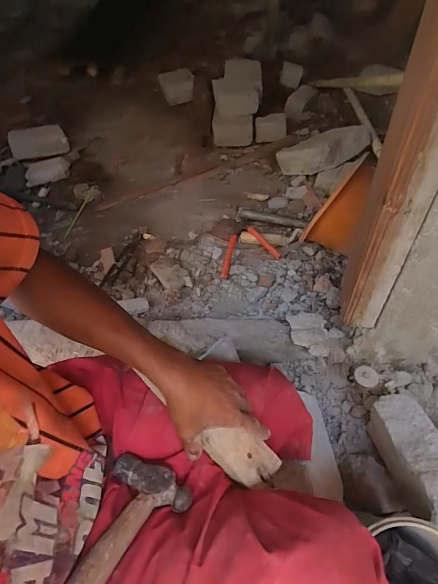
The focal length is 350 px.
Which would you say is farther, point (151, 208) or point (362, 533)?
point (151, 208)

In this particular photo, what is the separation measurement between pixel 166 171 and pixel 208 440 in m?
1.041

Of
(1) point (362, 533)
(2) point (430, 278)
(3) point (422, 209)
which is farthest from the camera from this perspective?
(2) point (430, 278)

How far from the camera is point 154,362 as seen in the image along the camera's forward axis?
1.230 ft

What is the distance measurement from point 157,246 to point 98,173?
0.485 metres

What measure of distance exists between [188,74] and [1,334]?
1.565 metres

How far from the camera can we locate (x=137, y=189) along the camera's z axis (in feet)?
3.866

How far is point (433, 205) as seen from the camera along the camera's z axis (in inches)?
16.55

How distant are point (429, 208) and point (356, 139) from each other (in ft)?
2.302

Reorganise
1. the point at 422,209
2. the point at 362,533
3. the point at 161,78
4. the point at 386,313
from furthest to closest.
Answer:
the point at 161,78
the point at 386,313
the point at 422,209
the point at 362,533

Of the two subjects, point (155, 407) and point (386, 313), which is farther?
point (386, 313)

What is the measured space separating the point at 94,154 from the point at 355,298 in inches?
46.23

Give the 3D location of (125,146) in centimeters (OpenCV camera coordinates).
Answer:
(-38.3, -59.6, 144.3)

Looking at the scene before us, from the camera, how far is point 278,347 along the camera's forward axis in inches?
28.14

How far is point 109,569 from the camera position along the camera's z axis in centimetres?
33.7

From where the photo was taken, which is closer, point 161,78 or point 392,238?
point 392,238

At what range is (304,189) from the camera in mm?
1046

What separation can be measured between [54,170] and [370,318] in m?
1.202

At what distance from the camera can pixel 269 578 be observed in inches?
12.10

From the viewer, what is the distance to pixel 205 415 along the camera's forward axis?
0.393m

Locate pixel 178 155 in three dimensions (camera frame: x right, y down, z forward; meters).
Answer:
(-0.151, -0.514, 1.332)

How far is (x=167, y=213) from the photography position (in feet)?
3.750

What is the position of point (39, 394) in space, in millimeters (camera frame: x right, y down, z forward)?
(-151, 86, 297)
